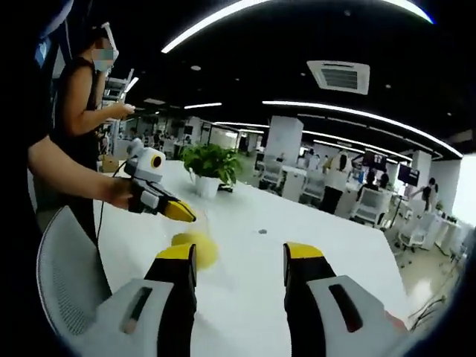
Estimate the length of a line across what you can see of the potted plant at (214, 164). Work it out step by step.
Physical size ≈ 26.7 cm
Edge pixels: (194, 174), (236, 154)
Apparent size = √((236 − 194)² + (174 − 154)²) = 47 px
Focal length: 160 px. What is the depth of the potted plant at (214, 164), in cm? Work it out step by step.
Depth = focal length × physical size ÷ apparent size = 160 × 26.7 ÷ 47 = 90.9 cm
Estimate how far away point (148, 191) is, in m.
0.230
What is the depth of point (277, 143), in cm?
555.1
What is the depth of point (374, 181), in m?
1.993
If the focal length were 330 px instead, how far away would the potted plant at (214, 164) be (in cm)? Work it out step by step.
Depth = focal length × physical size ÷ apparent size = 330 × 26.7 ÷ 47 = 187.5 cm
